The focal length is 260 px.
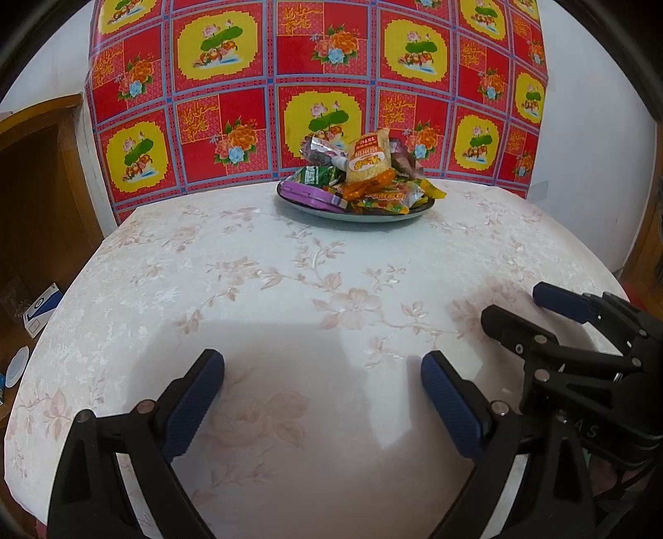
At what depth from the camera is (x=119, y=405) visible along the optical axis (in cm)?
8.8

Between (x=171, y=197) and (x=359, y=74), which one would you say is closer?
(x=359, y=74)

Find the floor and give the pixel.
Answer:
(15,494)

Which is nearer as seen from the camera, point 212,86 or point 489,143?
point 212,86

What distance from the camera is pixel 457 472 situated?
0.071 meters

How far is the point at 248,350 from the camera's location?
0.404ft

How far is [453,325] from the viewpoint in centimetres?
13.4

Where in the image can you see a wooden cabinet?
(37, 186)

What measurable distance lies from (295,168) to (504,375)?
36.0 centimetres

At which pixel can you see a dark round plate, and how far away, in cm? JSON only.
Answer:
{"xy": [373, 218], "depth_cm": 20.3}

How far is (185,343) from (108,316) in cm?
8.1

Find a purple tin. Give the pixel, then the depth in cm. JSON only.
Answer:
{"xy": [308, 194], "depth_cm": 20.1}

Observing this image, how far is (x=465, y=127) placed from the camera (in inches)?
13.06

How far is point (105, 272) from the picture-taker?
0.578ft

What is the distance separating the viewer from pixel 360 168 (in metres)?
0.207

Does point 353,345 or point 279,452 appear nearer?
point 279,452

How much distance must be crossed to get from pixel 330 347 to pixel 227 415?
0.199 feet

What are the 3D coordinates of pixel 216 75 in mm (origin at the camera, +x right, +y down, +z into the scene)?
(-142, -279, 236)

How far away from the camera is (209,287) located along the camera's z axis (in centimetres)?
16.1

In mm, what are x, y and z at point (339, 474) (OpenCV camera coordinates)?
(7, 73, 77)

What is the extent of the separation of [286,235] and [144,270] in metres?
0.130

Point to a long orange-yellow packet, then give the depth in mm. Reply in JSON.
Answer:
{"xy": [368, 155], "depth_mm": 209}
